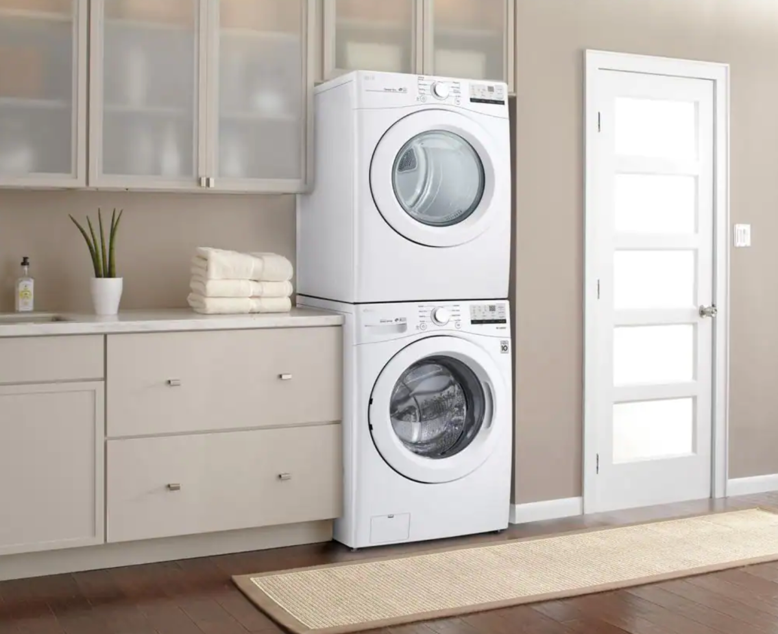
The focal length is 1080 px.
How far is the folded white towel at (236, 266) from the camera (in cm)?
386.1
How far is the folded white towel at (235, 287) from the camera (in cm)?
385.2
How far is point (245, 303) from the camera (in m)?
3.85
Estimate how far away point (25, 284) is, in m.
3.83
